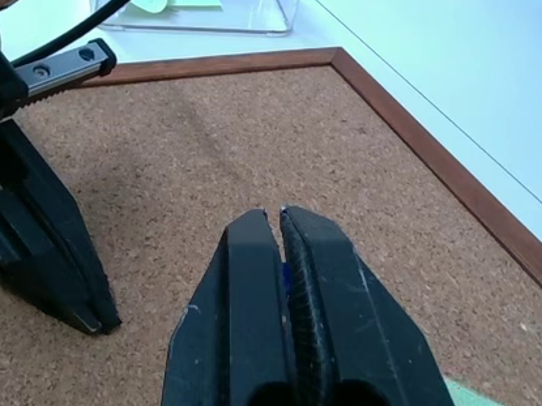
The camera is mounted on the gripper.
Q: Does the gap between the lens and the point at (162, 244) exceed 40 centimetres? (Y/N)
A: N
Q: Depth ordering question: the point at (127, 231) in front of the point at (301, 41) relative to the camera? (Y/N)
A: Y
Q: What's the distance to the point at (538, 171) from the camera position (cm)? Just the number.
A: 30.1
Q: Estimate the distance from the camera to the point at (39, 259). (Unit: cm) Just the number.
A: 14.9
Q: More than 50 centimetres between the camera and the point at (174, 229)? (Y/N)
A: N
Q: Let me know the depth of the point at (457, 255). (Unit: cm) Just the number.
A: 22.1
